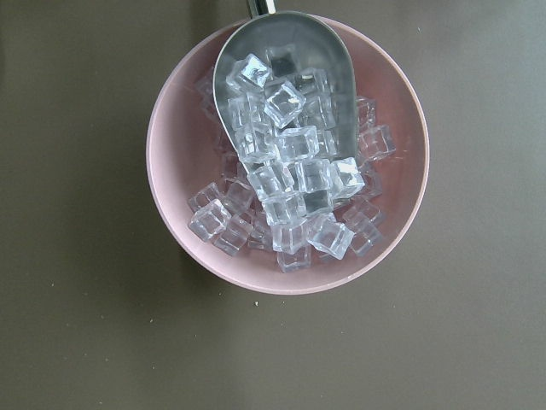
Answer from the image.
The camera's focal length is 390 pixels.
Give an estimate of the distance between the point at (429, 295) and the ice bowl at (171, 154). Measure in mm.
266 mm
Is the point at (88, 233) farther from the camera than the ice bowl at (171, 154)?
Yes
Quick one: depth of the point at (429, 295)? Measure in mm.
372 mm
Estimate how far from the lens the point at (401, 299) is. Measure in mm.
372 mm
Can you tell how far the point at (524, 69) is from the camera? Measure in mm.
382 mm
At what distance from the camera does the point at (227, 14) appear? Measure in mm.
379 mm
